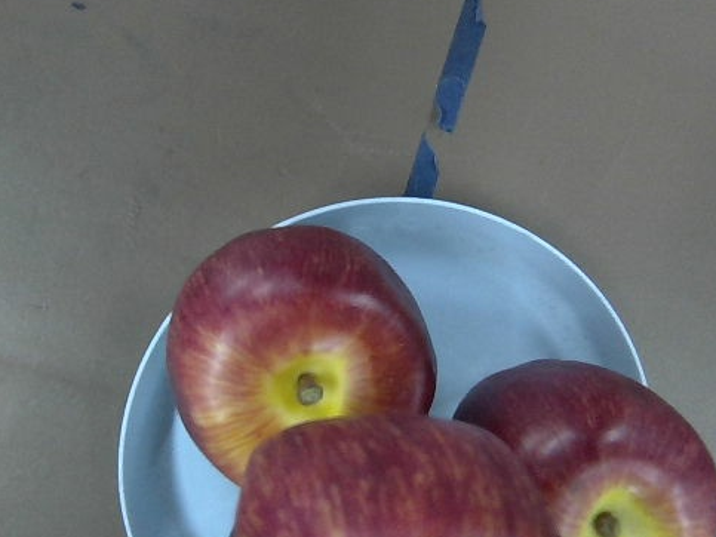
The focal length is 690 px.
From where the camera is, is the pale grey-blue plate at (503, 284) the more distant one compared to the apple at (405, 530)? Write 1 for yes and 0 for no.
1
